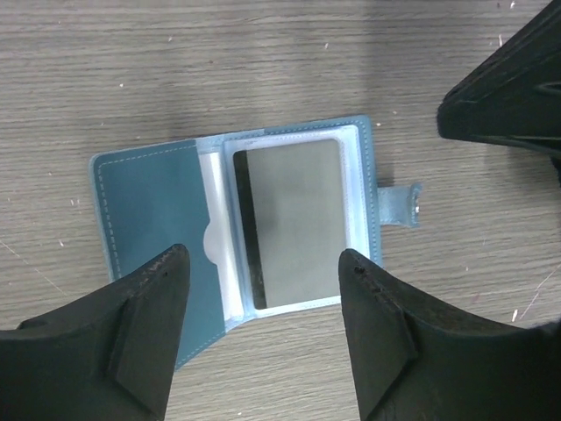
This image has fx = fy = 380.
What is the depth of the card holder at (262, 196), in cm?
17.3
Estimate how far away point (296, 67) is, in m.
0.198
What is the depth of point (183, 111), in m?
0.192
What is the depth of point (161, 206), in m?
0.161
